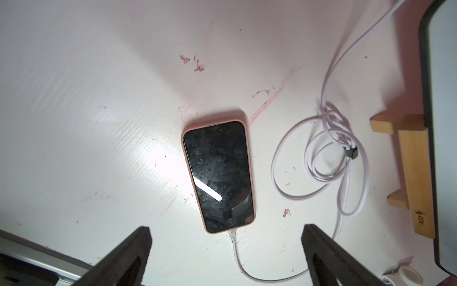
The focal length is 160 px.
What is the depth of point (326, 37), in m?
0.174
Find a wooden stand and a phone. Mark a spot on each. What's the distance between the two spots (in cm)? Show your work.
Wooden stand: at (407, 126), depth ~ 17.2 cm
Phone: at (215, 143), depth ~ 18.3 cm
Offset across the image ~ 20.8 cm
Depth offset = 18.3 - 17.2 = 1.1 cm
Total distance = sqrt(offset across the image**2 + depth offset**2) = sqrt(20.8**2 + 1.1**2) = 20.8 cm
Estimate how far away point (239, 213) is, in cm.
22.5
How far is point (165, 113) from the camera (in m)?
0.173
